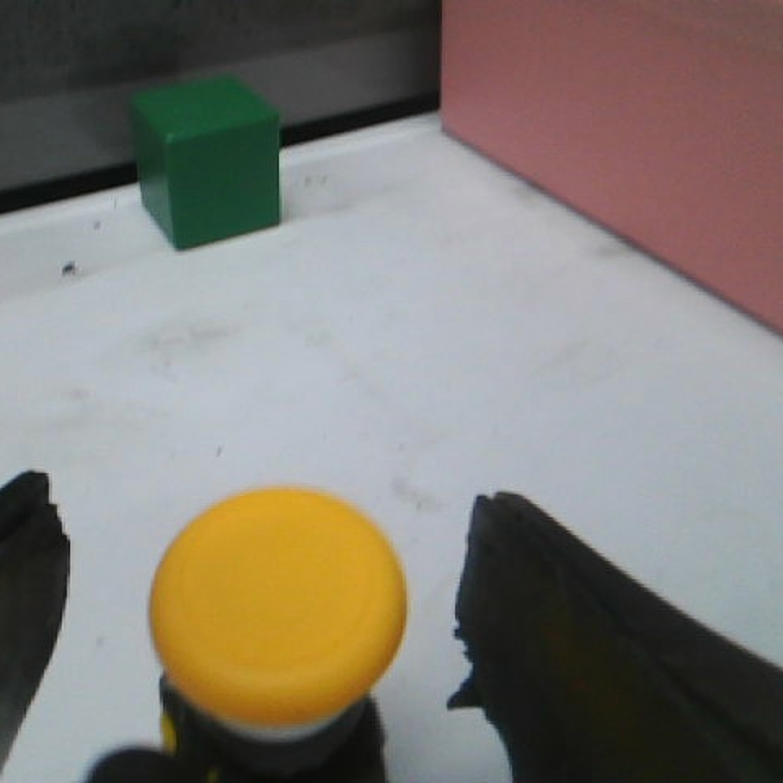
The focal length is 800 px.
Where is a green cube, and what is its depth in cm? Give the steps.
Position in the image: (204, 134)
Endpoints: (199, 80), (221, 238)
Apparent size = sqrt((221 - 199)^2 + (238 - 80)^2) = 160 px
Physical size ≈ 6.8 cm
Depth = focal length * physical size / apparent size = 800 * 6.8 / 160 = 34.0 cm
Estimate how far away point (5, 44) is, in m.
0.324
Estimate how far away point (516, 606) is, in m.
0.097
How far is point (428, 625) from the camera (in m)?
0.197
